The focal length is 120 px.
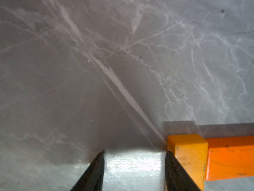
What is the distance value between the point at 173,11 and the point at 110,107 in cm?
8.2

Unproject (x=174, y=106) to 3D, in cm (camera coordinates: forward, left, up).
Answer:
(9.5, -4.1, -0.9)

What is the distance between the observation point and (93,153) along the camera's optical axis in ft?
0.324

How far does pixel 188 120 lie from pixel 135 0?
0.098 meters

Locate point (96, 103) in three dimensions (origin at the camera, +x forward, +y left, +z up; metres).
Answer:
(0.092, 0.023, -0.005)

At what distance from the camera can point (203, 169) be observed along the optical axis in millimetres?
92

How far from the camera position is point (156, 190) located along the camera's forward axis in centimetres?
10.8

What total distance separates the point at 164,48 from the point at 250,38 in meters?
0.075

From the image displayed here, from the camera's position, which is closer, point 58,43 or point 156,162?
point 58,43

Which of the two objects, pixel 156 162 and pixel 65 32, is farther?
pixel 156 162

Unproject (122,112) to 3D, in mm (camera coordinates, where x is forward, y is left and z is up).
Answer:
(94, 4, -12)

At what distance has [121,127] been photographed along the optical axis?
9.6 centimetres

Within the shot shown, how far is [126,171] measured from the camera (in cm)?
10.3

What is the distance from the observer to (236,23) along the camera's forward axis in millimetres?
86

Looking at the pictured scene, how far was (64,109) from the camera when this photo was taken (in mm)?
91

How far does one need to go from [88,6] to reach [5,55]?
63 mm

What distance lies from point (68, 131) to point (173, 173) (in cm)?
8.1

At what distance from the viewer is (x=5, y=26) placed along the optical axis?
0.080m

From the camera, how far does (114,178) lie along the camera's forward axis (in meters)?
0.104

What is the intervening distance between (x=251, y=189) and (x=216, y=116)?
0.301 ft
